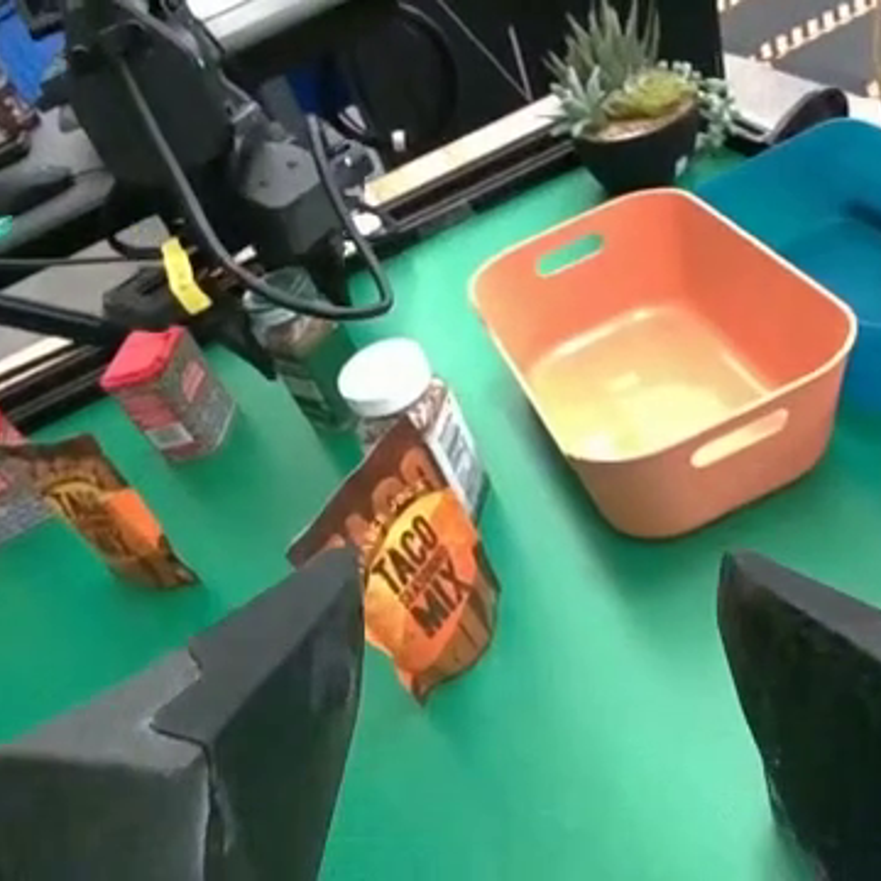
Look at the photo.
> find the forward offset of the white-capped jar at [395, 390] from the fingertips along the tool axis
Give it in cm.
~27.8 cm
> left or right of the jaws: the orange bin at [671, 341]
Right
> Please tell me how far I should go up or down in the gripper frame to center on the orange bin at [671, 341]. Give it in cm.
Down 5.9 cm
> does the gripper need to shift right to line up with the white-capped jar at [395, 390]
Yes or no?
No
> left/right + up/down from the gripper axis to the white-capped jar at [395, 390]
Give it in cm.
Left 5.0 cm, then down 5.4 cm
